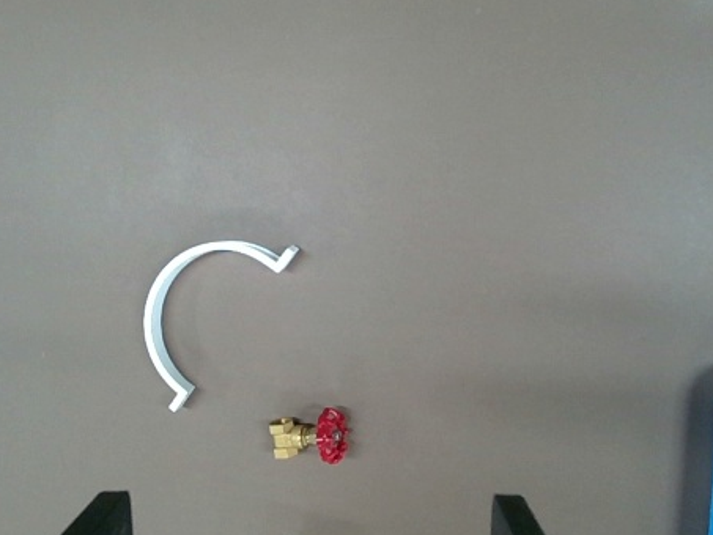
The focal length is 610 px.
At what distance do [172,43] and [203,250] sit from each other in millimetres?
202

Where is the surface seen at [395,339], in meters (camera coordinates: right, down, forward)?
(0.038, 0.069, 0.586)

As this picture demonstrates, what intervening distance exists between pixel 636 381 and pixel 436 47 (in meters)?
0.361

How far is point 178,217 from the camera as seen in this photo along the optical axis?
599 millimetres

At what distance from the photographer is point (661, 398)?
22.30 inches

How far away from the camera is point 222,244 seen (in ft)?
1.903

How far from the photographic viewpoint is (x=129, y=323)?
0.610 m

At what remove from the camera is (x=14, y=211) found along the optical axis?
61.5 centimetres

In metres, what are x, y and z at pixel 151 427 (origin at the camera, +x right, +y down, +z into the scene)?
(-0.210, 0.164, 0.614)

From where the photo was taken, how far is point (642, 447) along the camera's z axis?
570 millimetres

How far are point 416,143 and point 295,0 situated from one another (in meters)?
0.175

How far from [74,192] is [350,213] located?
0.910 feet

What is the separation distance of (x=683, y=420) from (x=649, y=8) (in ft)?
1.234

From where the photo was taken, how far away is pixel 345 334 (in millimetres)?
590

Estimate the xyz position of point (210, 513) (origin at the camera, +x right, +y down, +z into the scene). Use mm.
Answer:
(-151, 254, 613)

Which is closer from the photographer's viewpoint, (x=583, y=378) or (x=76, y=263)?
(x=583, y=378)

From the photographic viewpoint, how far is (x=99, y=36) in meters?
0.597

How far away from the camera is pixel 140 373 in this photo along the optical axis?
2.008 ft

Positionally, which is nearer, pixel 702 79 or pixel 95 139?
pixel 702 79

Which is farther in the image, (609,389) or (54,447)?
(54,447)

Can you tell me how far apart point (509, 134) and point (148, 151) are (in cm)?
34.5
